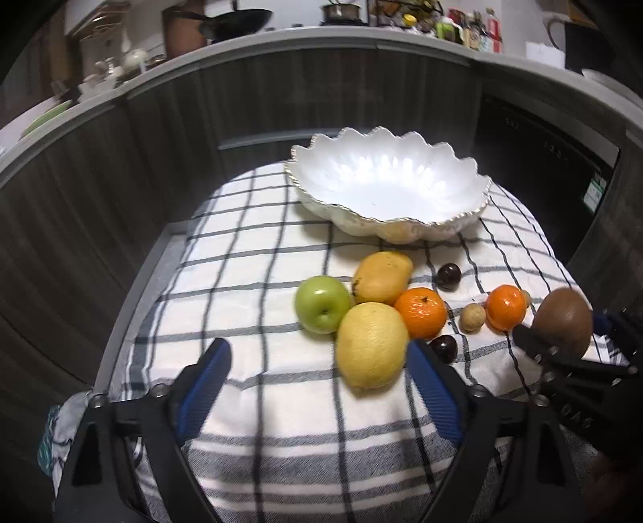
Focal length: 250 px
Question: Estimate the distance from the camera to the point at (363, 477). Report lengths in millimeters.
Answer: Around 128 mm.

Question: What distance separates the point at (290, 451) from the camera? Report lengths in millimeters.
Answer: Around 144 mm.

Question: Estimate the camera's range to the point at (216, 103). Report lengths in millimeters.
Answer: Around 669 mm.

Question: Range to the point at (196, 77)? Report lengths in millimeters.
Answer: Around 576 mm.

Question: Tell me: the point at (342, 260) or the point at (419, 74), which is nearer the camera?
Answer: The point at (342, 260).

